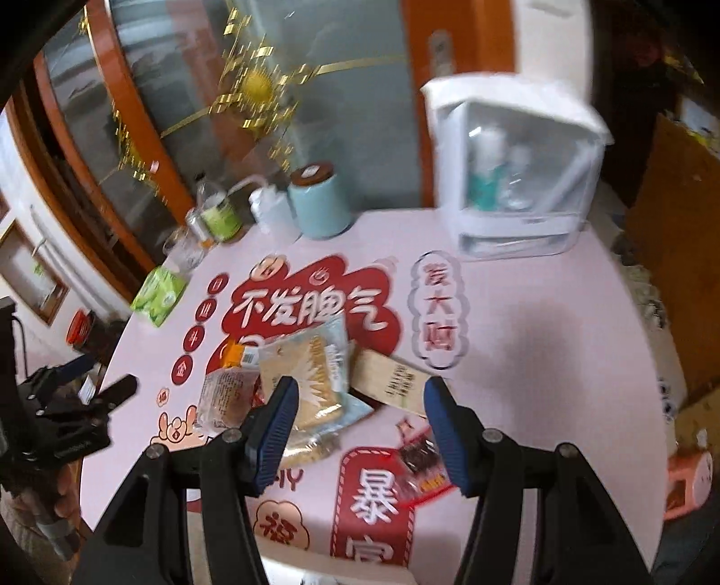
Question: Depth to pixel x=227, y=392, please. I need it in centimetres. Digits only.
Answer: 32.5

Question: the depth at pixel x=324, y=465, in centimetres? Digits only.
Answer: 29.6

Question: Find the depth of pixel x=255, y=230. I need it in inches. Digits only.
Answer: 24.2

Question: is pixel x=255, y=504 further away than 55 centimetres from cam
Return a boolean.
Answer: False

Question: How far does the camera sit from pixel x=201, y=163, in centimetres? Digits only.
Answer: 51.7

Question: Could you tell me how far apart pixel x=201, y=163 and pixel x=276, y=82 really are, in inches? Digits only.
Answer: 11.2

